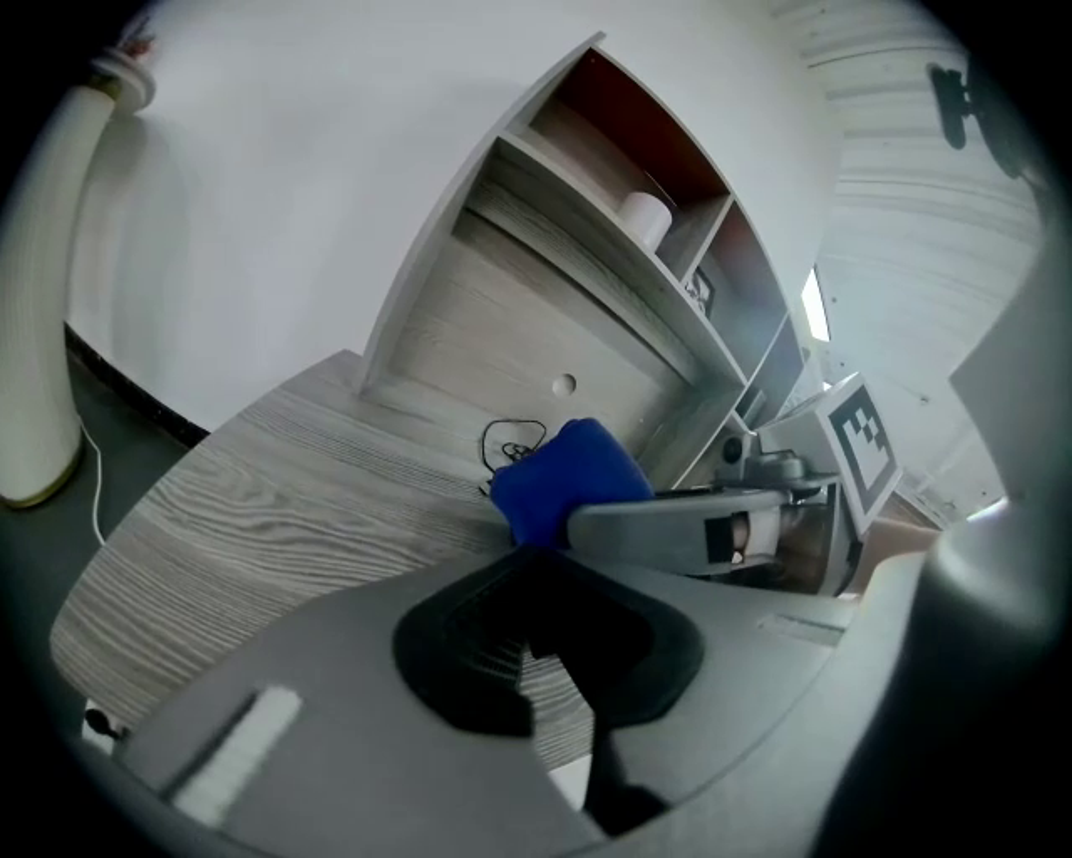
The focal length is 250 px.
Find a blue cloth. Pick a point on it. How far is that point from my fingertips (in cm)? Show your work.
Where the fingertips would meet: at (552, 541), depth ~ 11.0 cm
Blue cloth: at (582, 466), depth ~ 13.6 cm
Ahead = object depth - fingertip depth = 13.6 - 11.0 = 2.6 cm
Right of the fingertips ~ 1.8 cm
Down from the fingertips ~ -3.1 cm
Total distance = sqrt(ahead**2 + right**2 + down**2) = sqrt(2.6**2 + 1.8**2 + (-3.1)**2) = 4.4 cm
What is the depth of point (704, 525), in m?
0.088
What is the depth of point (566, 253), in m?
0.359
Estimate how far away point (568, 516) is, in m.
0.117
